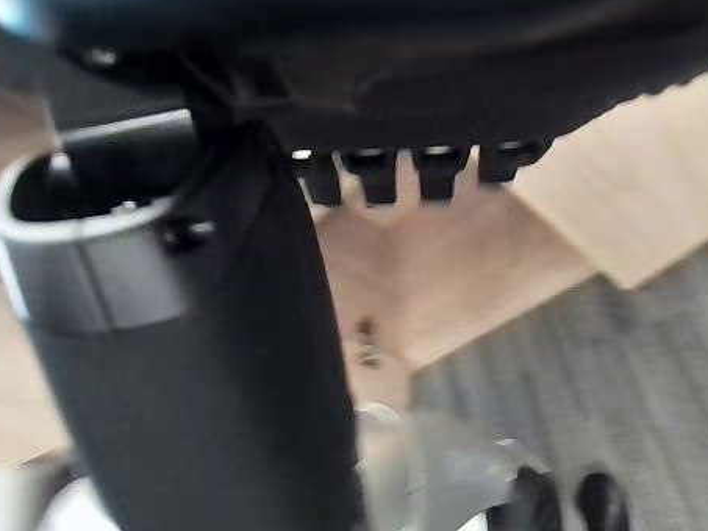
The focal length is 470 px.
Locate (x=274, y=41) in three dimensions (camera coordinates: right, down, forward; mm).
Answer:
(-8, -23, 50)

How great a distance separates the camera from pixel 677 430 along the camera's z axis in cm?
59.0

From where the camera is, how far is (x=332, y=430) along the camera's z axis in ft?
0.239

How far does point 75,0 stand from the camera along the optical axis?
1.79 inches

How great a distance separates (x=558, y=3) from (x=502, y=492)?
0.336m

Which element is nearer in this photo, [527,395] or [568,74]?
[568,74]

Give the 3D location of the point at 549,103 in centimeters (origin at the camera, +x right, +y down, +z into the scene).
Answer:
(2.6, -2.1, 6.1)

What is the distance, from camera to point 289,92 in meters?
0.058

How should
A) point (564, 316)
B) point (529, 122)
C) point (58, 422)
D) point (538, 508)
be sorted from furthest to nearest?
point (564, 316)
point (58, 422)
point (538, 508)
point (529, 122)

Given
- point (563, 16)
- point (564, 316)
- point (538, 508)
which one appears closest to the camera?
point (563, 16)

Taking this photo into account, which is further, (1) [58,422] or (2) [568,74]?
(1) [58,422]

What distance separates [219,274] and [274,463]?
1.03 inches

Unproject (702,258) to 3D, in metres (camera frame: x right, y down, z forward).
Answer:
(0.491, -0.010, 0.631)

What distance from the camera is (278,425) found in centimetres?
6.2

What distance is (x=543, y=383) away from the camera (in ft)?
2.481

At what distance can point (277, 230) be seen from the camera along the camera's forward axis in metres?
0.062

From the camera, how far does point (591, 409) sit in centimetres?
67.9

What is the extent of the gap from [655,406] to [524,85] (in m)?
0.720

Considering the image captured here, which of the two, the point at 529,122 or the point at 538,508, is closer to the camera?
the point at 529,122

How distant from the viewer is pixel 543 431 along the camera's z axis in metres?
0.729

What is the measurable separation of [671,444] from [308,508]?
2.310 feet

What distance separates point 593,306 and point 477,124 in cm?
76.4
